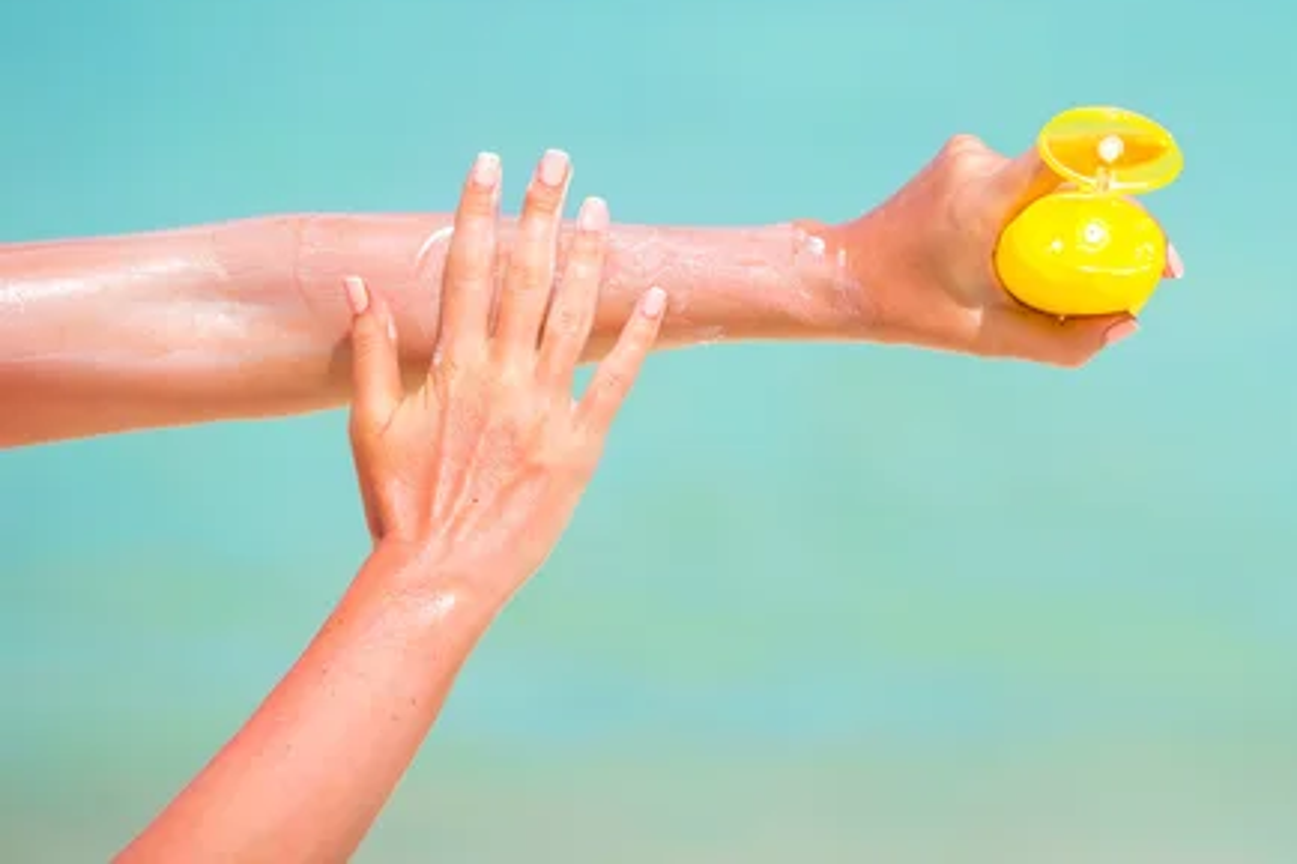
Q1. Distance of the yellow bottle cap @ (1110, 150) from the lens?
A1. 125.0 centimeters

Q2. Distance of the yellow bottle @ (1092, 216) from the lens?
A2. 125.5 centimeters

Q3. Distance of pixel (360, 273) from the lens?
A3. 129.5 centimeters

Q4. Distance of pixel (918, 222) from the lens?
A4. 132.6 centimeters

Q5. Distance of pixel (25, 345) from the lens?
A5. 123.8 centimeters

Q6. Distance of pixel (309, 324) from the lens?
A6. 128.8 centimeters

